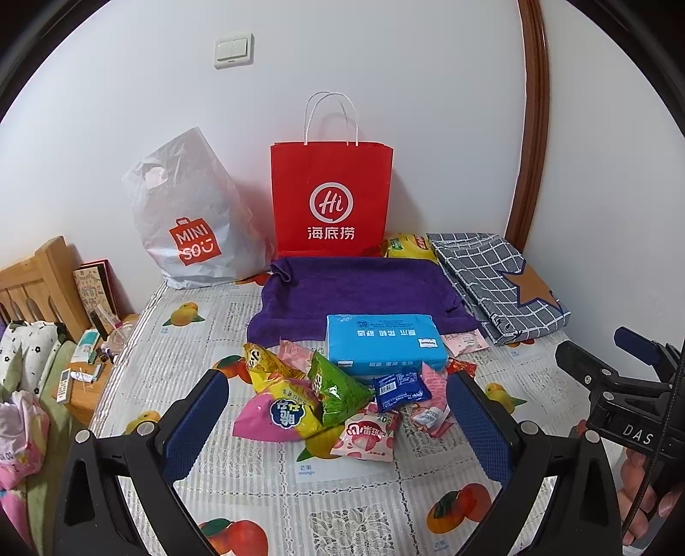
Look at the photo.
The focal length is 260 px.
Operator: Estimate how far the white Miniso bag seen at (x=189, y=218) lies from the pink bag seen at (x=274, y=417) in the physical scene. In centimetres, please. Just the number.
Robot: 37.2
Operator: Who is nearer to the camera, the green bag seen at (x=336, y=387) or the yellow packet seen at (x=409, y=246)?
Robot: green bag
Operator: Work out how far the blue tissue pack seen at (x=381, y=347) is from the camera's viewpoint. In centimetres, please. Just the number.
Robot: 31.9
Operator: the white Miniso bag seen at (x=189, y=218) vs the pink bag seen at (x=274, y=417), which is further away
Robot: white Miniso bag
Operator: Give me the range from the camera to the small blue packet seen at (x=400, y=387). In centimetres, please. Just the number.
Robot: 28.3
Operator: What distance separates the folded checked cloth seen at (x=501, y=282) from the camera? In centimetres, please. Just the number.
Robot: 52.0
